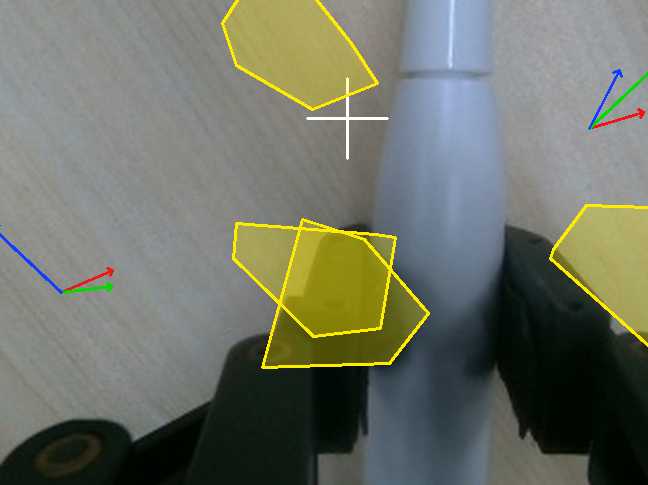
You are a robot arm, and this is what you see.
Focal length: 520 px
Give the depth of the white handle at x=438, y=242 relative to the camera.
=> 7.8 cm
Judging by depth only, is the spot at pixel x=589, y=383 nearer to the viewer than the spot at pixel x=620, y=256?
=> Yes
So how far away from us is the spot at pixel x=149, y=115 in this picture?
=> 11.2 cm
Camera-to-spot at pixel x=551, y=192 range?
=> 10.5 cm
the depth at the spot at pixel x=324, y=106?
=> 10.6 cm
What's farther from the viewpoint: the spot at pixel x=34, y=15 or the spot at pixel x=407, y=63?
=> The spot at pixel x=34, y=15
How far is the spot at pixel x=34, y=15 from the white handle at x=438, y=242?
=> 9.3 cm
